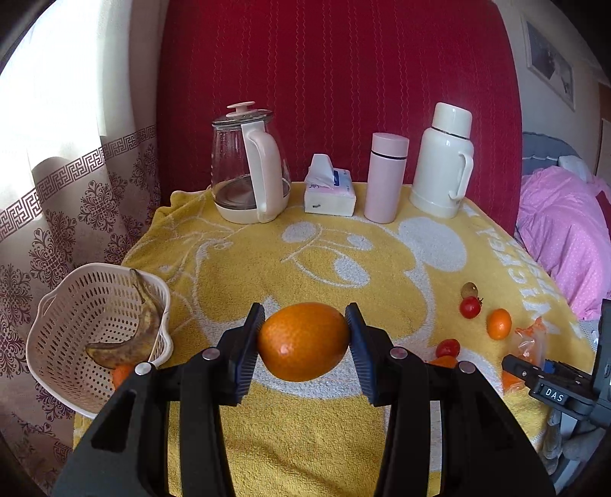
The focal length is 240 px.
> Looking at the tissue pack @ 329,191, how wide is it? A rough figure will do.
My estimate is 9 cm.
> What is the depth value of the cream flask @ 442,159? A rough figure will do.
It's roughly 39 cm from the lens.
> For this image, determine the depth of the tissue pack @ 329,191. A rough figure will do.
Somewhere near 41 cm.
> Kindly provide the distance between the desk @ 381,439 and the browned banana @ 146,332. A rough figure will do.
Around 24 cm, point to point.
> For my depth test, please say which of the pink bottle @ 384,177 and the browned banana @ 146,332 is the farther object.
Probably the pink bottle.
